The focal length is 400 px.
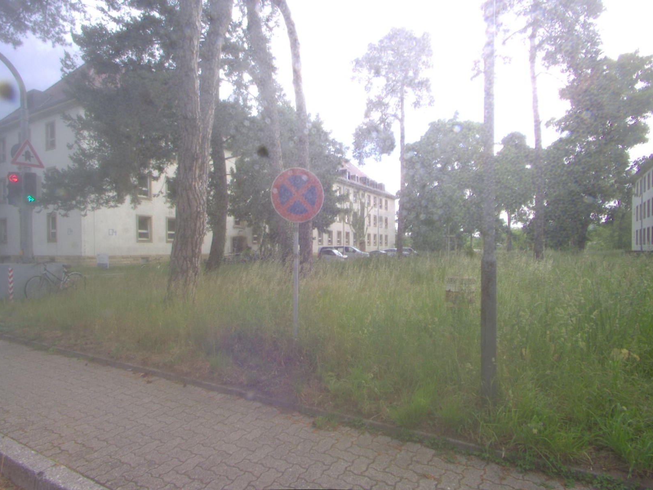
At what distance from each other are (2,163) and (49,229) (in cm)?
1029

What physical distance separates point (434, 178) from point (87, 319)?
4540 cm

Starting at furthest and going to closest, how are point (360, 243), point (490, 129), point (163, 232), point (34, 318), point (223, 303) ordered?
point (360, 243) → point (163, 232) → point (34, 318) → point (223, 303) → point (490, 129)

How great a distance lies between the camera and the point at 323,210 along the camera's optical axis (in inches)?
176

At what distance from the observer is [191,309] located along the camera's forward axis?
5.69 meters

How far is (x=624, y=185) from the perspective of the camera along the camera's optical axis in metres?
39.4

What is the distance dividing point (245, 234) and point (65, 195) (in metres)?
27.7

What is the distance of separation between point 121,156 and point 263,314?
665 cm

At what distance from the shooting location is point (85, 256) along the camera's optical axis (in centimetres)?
2876

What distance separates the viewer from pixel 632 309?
4271mm

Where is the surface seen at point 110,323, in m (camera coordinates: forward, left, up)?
(6.03, 3.34, -1.16)

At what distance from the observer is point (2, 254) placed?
3522 centimetres

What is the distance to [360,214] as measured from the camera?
71102 millimetres

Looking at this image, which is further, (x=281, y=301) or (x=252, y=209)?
(x=252, y=209)

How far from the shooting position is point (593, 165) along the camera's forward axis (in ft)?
135

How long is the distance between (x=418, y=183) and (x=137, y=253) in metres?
32.5

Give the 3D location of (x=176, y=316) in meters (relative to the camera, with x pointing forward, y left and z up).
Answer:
(5.40, 2.06, -0.95)

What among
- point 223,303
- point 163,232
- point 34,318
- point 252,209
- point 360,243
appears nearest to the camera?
point 223,303

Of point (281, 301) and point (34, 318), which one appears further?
point (34, 318)

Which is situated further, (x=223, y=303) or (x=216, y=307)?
(x=223, y=303)

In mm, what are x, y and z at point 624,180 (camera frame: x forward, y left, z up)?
(39242, -28101, 5855)

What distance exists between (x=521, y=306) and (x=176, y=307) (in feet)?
15.0

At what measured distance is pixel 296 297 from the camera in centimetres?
575
